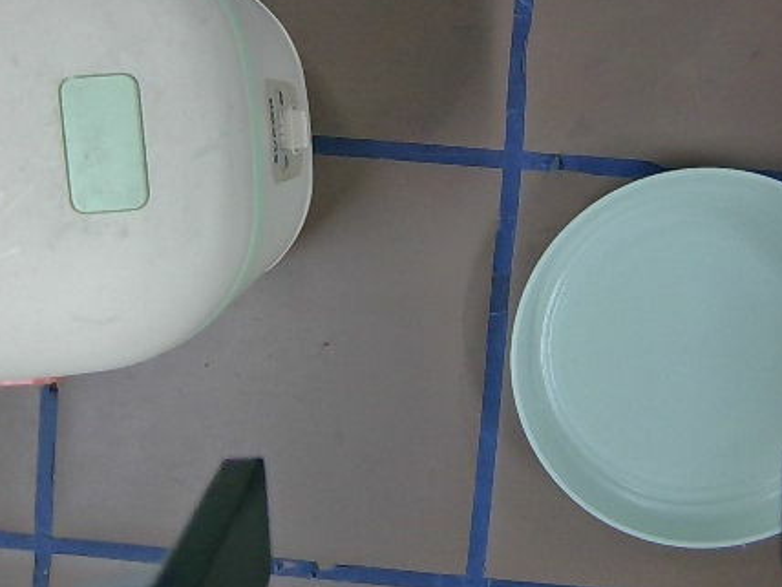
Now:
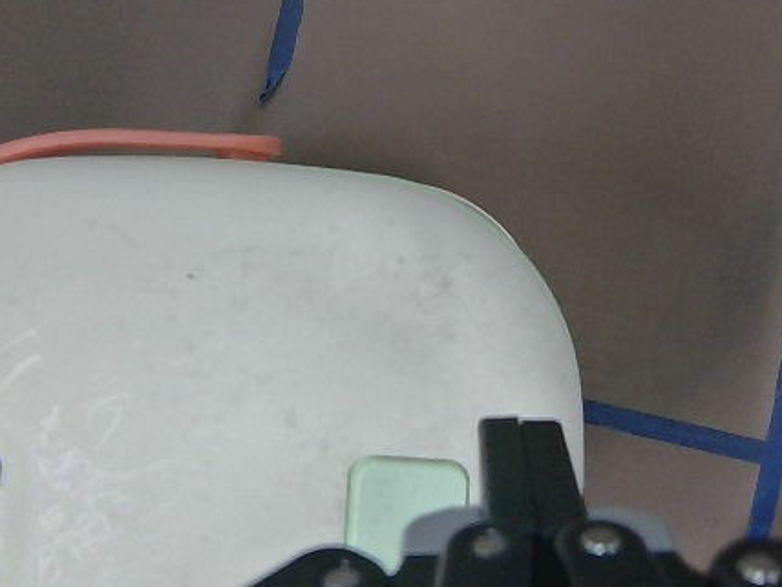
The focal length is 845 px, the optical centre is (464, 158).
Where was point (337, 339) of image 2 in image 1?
[36, 4]
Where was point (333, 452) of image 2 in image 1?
[45, 78]
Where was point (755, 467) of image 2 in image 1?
[498, 171]
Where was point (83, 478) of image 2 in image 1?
out of view
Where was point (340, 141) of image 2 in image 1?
out of view
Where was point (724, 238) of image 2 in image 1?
out of view
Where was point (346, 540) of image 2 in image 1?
[63, 132]
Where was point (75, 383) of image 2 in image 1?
out of view
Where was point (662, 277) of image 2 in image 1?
[407, 33]
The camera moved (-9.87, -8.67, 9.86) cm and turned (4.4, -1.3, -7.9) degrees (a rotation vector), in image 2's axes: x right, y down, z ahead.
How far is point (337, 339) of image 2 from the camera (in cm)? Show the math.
In image 1: (36, 4)
Lens distortion: small
Without the rotation = (36, 4) rotated by (-4.4, 1.3, 7.9) degrees = (85, 17)
Disparity in y = 17 - 339 = -322 px
Pixels from centre = 17 - 158 = -141 px
Depth = (focal length * move down - pixels from centre * move ahead) / disparity = (845 * (-8.67) - (-141) * 9.86) / (-322) = (-7326.15 - (-1390.26)) / (-322) = -5935.89 / (-322) = 18.4 cm
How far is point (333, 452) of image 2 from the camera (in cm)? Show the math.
In image 1: (45, 78)
Lens distortion: small
Without the rotation = (45, 78) rotated by (-4.4, 1.3, 7.9) degrees = (82, 89)
Disparity in y = 89 - 452 = -363 px
Pixels from centre = 89 - 158 = -69 px
Depth = (focal length * move down - pixels from centre * move ahead) / disparity = (845 * (-8.67) - (-69) * 9.86) / (-363) = (-7326.15 - (-680.34)) / (-363) = -6645.81 / (-363) = 18.3 cm
